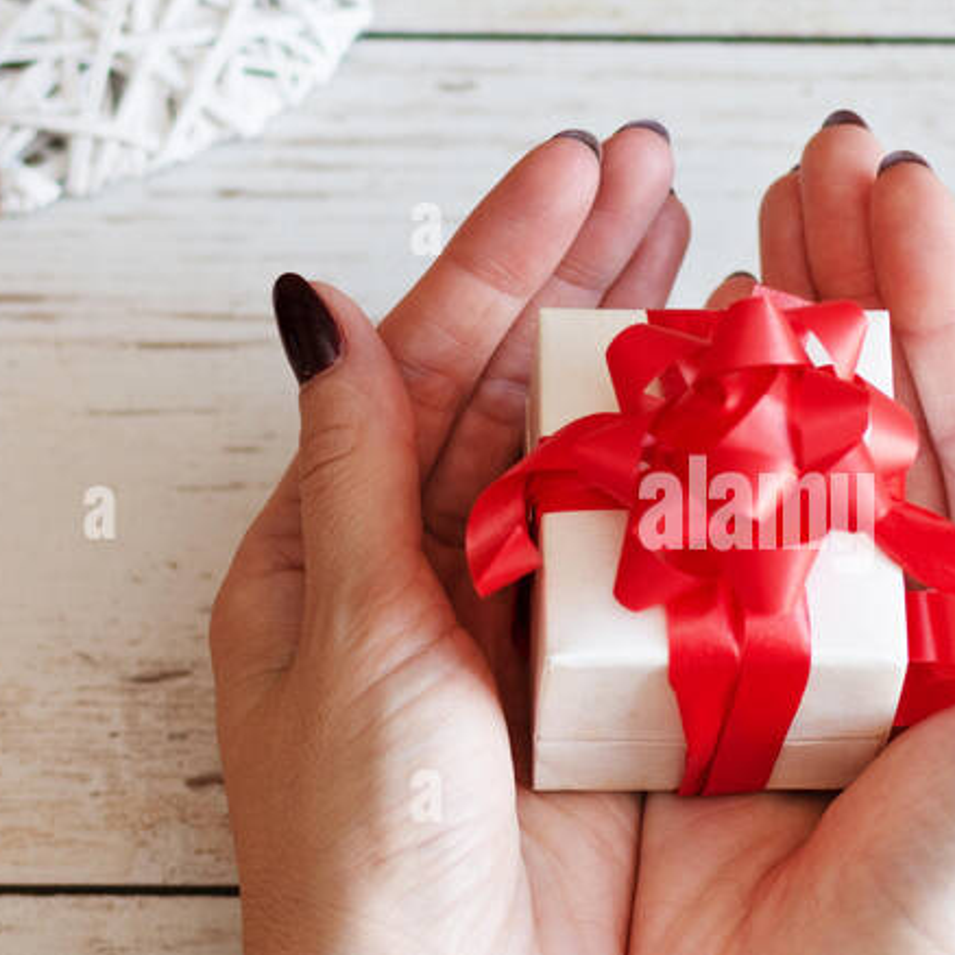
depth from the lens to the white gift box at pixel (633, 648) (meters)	0.38
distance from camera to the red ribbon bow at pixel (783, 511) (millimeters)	373
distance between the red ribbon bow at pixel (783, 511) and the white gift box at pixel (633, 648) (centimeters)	3
